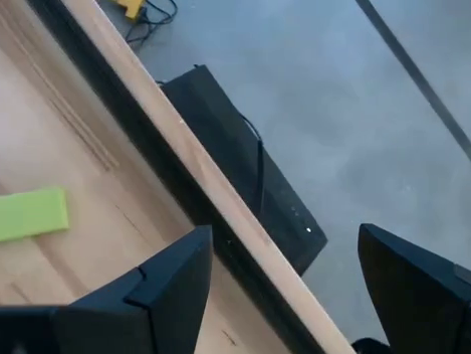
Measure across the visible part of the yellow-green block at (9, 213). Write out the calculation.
Actual size ≈ 2.9 cm
Edge pixels: (7, 195), (14, 238)
Size in the image = √((14 − 7)² + (238 − 195)²) = 44 px
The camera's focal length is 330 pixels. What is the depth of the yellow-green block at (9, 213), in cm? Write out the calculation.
Distance from the camera = focal length × actual size / size in the image = 330 × 2.9 / 44 = 21.8 cm
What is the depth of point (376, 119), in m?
1.42
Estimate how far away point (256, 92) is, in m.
1.27
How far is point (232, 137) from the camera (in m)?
0.67
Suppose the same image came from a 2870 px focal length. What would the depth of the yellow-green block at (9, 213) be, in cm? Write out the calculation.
Distance from the camera = focal length × actual size / size in the image = 2870 × 2.9 / 44 = 189.2 cm
